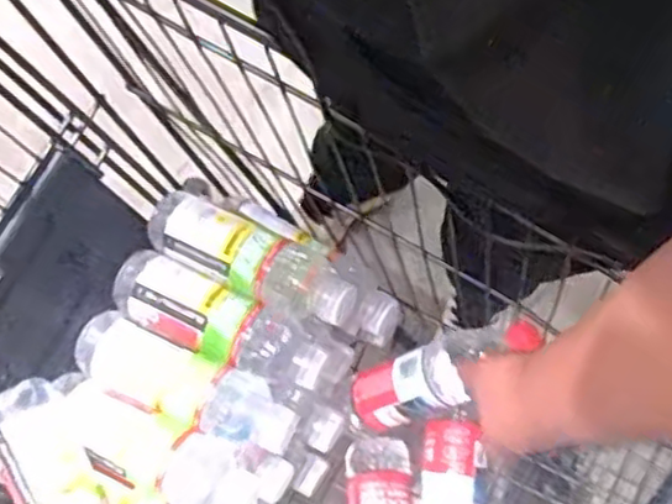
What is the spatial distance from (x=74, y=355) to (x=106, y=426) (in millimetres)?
85

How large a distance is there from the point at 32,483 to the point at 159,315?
18.1 cm

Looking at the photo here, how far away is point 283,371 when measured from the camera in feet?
2.416

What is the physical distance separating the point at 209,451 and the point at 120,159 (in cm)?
27.7

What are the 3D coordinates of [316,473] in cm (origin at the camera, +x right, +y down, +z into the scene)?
(-1.9, 22.4, 81.1)

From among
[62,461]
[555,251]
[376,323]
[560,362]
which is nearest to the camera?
[560,362]

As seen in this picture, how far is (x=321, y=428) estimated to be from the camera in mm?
770

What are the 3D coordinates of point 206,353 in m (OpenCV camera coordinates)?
(-0.116, 0.093, 0.740)

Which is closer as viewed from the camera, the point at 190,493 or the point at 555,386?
the point at 555,386

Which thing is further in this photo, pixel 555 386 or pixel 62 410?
pixel 62 410

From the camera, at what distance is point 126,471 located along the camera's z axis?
2.273ft

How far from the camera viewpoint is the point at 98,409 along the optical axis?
2.356 ft

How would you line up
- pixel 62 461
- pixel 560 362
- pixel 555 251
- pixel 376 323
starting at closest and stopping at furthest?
1. pixel 560 362
2. pixel 555 251
3. pixel 62 461
4. pixel 376 323

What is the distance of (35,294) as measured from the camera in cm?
72.3

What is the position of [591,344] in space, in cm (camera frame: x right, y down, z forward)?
(14.7, 5.3, 45.7)

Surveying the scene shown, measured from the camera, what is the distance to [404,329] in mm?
891

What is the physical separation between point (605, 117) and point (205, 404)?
0.532 m

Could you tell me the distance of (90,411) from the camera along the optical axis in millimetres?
717

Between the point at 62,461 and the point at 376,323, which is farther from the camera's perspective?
the point at 376,323

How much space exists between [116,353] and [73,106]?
0.219 metres

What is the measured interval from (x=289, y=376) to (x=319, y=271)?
99mm

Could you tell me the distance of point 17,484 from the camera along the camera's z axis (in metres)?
0.658

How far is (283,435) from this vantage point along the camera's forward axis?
2.333ft
